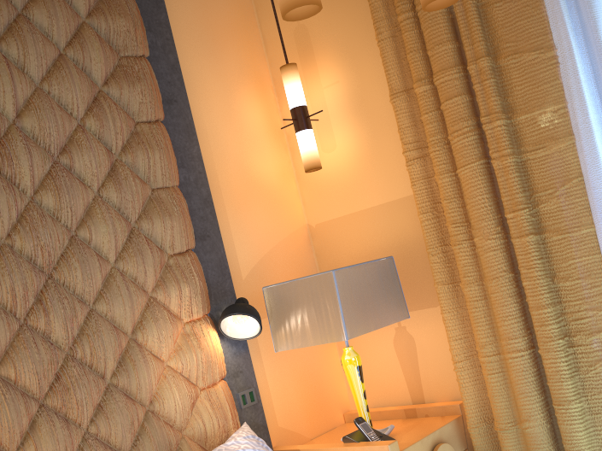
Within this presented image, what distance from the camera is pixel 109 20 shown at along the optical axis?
10.6 feet

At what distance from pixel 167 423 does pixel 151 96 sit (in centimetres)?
139

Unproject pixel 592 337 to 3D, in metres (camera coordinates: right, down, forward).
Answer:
(1.16, 0.45, 3.03)

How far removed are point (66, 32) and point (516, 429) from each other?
2481mm

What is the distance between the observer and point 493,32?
10.4ft

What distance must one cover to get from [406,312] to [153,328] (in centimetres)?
117

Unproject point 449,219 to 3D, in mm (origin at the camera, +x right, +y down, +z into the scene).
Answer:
(638, -26, 3293)

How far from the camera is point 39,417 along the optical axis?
2582 mm

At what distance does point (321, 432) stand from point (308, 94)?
5.70 ft

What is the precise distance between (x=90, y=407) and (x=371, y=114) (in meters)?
1.94

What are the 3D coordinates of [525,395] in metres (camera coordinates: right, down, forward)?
(0.93, 0.70, 3.14)

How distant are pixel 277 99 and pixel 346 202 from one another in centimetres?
70

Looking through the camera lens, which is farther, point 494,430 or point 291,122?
point 291,122

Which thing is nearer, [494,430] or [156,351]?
[156,351]

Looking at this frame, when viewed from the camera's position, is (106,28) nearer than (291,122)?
Yes

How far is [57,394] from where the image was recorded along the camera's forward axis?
104 inches

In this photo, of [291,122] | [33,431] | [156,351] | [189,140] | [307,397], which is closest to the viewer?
[33,431]

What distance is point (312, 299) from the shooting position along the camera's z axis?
320cm

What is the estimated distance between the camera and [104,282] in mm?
2939

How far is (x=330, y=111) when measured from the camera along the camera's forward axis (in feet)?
12.8

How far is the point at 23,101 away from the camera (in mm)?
2847

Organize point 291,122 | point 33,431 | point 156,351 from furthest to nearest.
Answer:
point 291,122 > point 156,351 > point 33,431

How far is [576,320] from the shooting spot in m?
3.06
